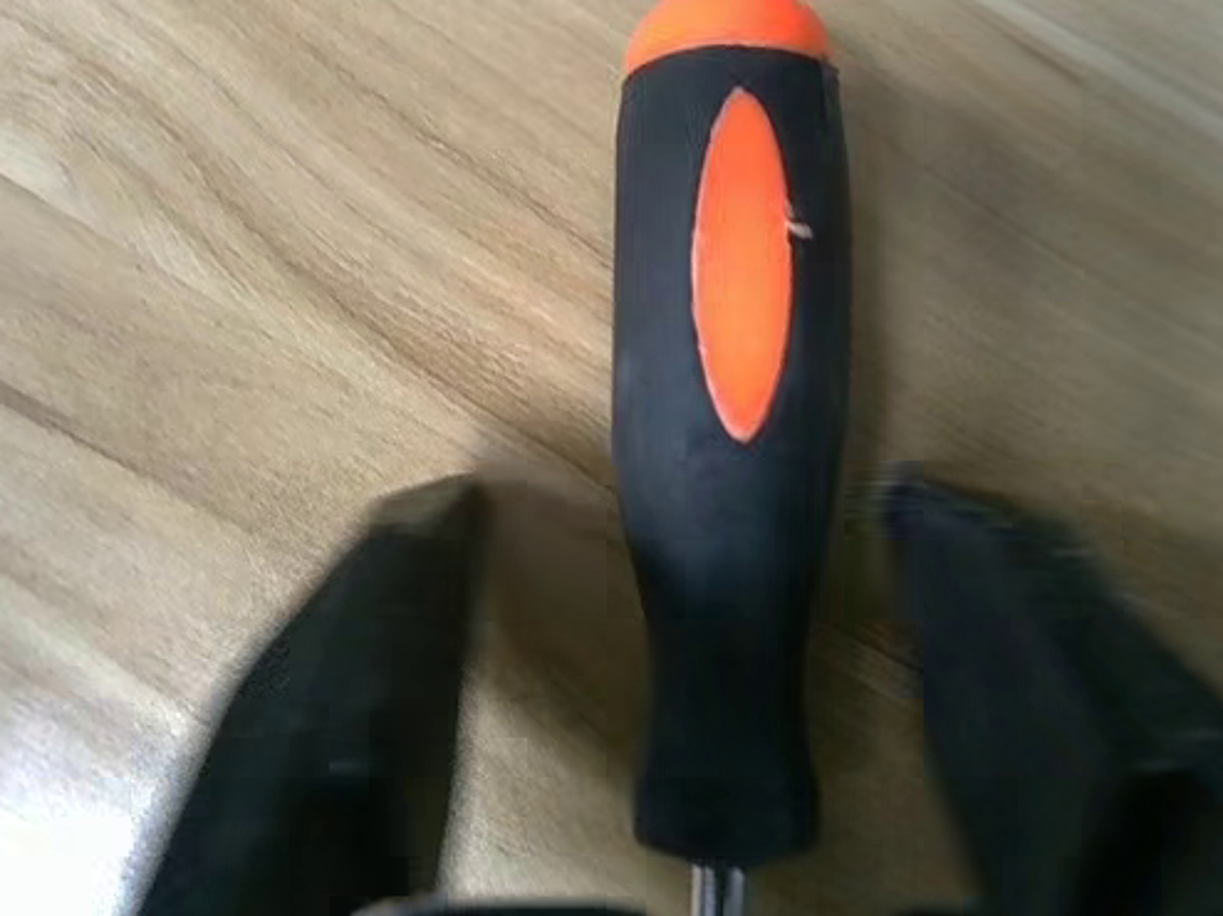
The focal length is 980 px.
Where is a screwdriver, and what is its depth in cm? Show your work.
Position in the image: (731, 449)
Endpoints: (612, 427), (847, 427)
Size in pixels = 847 - 612 = 235 px
Physical size ≈ 2.3 cm
Depth = focal length × physical size / size in pixels = 980 × 2.3 / 235 = 9.6 cm
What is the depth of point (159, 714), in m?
0.105
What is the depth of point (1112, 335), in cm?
11.2
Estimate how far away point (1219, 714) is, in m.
0.068
